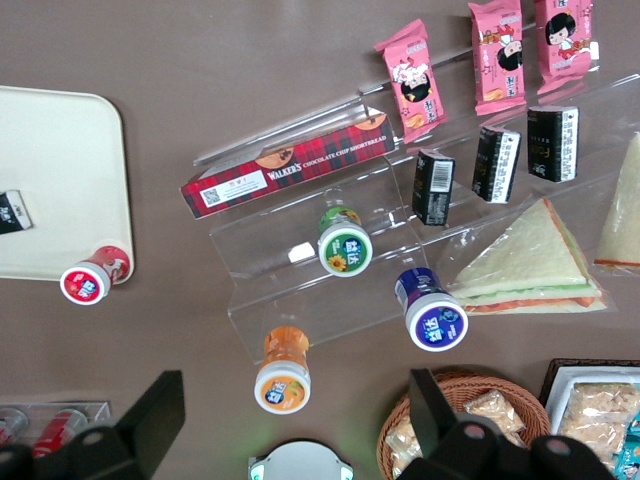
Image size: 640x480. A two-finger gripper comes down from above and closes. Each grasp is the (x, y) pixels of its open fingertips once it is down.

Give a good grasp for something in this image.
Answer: [[73, 255], [116, 295]]

